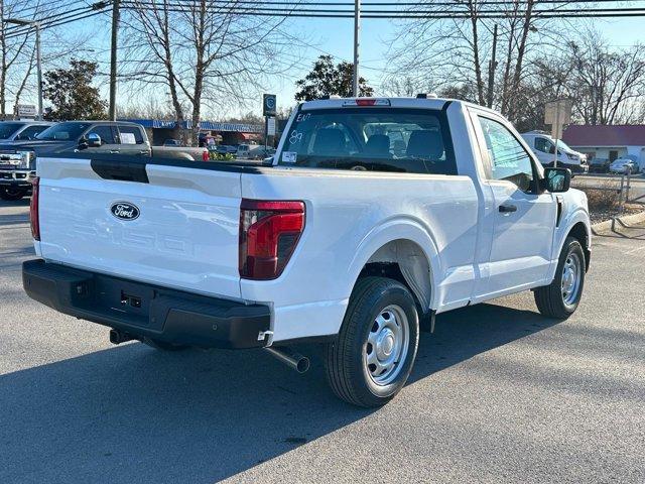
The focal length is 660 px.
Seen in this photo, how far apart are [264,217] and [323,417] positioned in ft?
4.96

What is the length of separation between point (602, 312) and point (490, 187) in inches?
113

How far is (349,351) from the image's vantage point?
13.0 ft

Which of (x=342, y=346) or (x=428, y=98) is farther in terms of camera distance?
(x=428, y=98)

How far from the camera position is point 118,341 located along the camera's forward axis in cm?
425

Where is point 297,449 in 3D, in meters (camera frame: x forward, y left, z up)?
(3.73, 0.14, -1.17)

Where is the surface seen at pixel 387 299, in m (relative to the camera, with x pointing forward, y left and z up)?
(4.13, -0.41, -0.36)

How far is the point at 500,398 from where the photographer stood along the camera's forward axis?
14.9ft

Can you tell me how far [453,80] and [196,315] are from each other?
48.3 ft

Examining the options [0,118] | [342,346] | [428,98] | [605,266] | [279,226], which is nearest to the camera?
[279,226]

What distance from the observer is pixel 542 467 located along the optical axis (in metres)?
3.58

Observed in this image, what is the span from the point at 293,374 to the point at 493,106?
13.6 metres

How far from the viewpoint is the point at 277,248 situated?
133 inches

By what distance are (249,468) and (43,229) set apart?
2068 millimetres

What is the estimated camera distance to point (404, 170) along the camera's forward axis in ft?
17.0

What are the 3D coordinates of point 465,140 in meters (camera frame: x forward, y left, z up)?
(5.07, -1.09, 0.78)

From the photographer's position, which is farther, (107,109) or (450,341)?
(107,109)

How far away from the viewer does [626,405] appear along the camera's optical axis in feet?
14.7

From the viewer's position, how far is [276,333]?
3484 mm

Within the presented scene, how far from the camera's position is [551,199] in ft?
19.8

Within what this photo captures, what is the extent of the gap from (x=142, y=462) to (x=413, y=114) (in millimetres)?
3302

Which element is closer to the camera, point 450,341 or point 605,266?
point 450,341

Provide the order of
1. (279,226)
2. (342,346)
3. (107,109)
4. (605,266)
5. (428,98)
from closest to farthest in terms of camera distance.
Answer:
1. (279,226)
2. (342,346)
3. (428,98)
4. (605,266)
5. (107,109)
